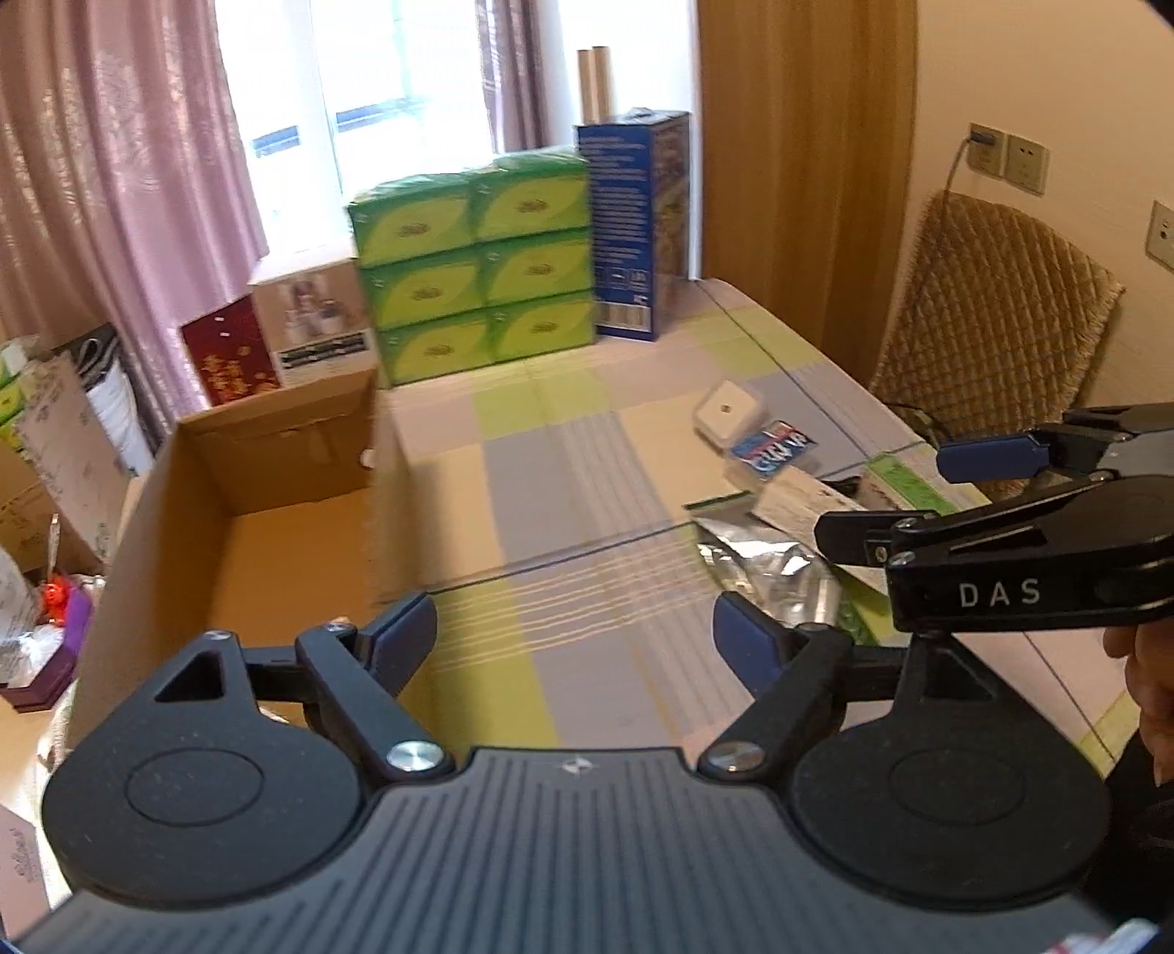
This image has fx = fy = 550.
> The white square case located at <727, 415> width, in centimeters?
I'd put it at 6.3 cm.
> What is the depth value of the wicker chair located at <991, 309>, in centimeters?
Somewhere near 70.0 cm.
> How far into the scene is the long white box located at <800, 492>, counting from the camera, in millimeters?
385 mm.
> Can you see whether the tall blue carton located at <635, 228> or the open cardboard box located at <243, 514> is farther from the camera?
My answer is the tall blue carton.
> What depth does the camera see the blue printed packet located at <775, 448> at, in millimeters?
I'd estimate 469 mm.
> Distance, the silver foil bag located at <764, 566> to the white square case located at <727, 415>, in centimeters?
About 18.3 cm, straight-line.
